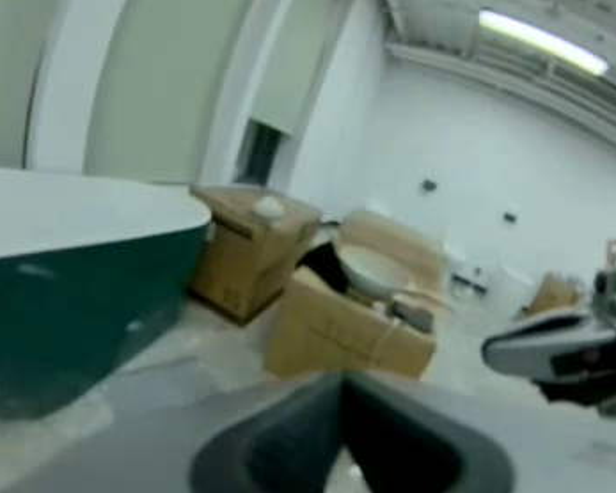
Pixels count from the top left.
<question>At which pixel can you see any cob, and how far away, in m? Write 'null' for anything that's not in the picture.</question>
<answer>null</answer>
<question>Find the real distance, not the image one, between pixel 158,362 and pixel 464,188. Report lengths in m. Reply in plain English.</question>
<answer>3.39 meters</answer>
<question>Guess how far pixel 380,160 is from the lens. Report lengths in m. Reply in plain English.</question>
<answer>3.28 meters from the camera.</answer>
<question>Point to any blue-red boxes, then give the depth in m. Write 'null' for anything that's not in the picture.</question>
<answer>null</answer>
